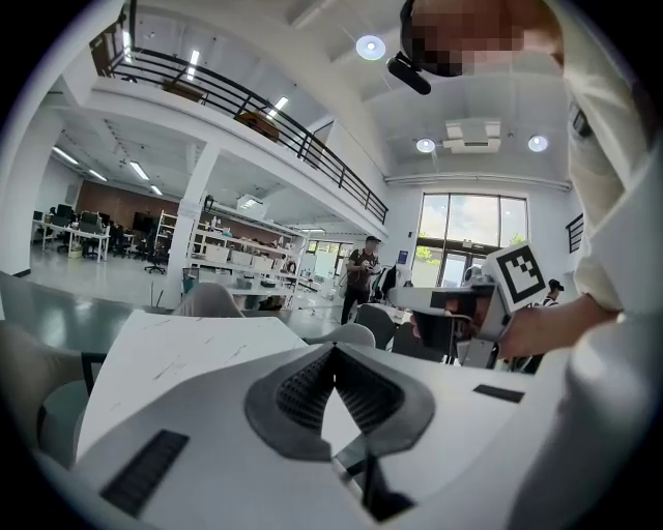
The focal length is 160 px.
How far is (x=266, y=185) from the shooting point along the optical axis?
11.048 feet

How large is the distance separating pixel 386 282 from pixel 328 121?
5.062 m

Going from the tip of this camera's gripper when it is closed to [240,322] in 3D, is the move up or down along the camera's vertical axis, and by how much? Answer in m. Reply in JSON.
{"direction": "down", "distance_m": 0.219}

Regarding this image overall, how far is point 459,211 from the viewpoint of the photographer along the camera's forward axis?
400.2cm

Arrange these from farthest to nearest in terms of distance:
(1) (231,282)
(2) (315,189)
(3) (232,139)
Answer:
(2) (315,189)
(1) (231,282)
(3) (232,139)

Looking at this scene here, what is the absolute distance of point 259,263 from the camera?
259.1cm

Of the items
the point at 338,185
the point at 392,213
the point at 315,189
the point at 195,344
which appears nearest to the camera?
the point at 195,344

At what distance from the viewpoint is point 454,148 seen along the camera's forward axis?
309.7 centimetres

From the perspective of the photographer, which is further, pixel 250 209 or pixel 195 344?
pixel 250 209

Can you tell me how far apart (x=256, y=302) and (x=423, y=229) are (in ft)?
17.222

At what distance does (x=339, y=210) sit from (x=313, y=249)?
4.028 m

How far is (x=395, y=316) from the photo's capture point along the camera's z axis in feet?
4.885

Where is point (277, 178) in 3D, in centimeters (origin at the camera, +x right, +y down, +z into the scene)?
(-92.7, -149.1, 243.3)

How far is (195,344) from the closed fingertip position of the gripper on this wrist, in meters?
0.581

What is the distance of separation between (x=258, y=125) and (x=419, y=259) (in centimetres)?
545.6

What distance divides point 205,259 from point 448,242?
5.927m

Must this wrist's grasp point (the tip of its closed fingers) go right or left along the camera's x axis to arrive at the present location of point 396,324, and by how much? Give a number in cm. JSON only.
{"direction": "right", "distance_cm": 60.3}

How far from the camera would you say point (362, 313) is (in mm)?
1554

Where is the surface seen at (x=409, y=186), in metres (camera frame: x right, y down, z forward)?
(2.849, -2.816, 4.972)

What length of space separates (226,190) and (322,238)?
4202mm

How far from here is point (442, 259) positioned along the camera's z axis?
4202 millimetres

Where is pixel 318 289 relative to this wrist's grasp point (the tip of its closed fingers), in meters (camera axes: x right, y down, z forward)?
(-0.523, 0.993, 6.411)

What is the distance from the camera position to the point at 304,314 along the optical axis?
3270 mm

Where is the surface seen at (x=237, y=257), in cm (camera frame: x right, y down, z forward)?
(-166.0, -13.1, 255.8)

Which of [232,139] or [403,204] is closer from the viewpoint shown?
[232,139]

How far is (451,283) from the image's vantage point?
157.55 inches
